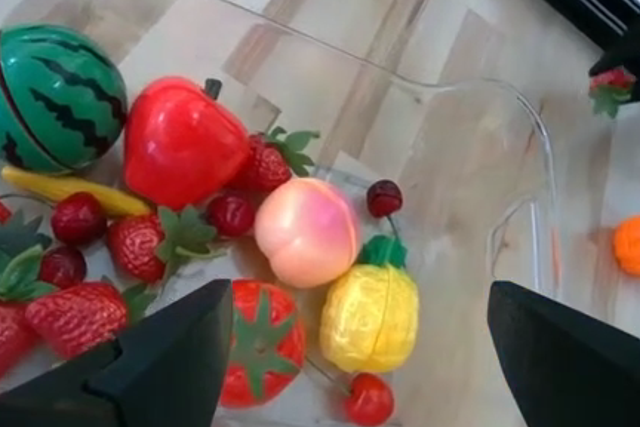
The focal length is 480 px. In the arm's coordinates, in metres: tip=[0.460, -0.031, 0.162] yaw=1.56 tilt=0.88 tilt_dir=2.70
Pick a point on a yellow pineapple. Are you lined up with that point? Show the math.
Yellow pineapple: pixel (369, 315)
Where the gripper would land if lowered vertically: (205, 370)
Error right in the picture: about 0.065 m
Error up in the picture: about 0.024 m
Picture right, in the arm's axes = (cos(yaw), sin(yaw)) = (cos(1.56), sin(1.56)) = (0.011, 1.000)
Picture up, in the arm's axes = (-sin(yaw), cos(yaw)) = (-1.000, 0.011)
Move = error right * picture right + error up * picture up = 0.065 * (0.011, 1.000) + 0.024 * (-1.000, 0.011) = (-0.023, 0.065) m
New position = tip + move = (0.460, -0.031) + (-0.023, 0.065) = (0.437, 0.034) m
Distance to move = sqrt((-0.023)^2 + 0.065^2) = 0.069 m
Lined up (within 0.02 m)? 0.069 >= 0.02, so no
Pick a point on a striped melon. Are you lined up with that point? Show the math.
Striped melon: pixel (42, 94)
Where the gripper would land if lowered vertically: (205, 370)
Error right in the picture: about -0.087 m
Error up in the picture: about 0.090 m
Picture right, in the arm's axes = (cos(yaw), sin(yaw)) = (cos(1.56), sin(1.56)) = (0.011, 1.000)
Picture up, in the arm's axes = (-sin(yaw), cos(yaw)) = (-1.000, 0.011)
Move = error right * picture right + error up * picture up = -0.087 * (0.011, 1.000) + 0.090 * (-1.000, 0.011) = (-0.091, -0.086) m
New position = tip + move = (0.460, -0.031) + (-0.091, -0.086) = (0.369, -0.117) m
Distance to move = sqrt((-0.091)^2 + (-0.086)^2) = 0.125 m
Lined up (within 0.02 m)? 0.125 >= 0.02, so no
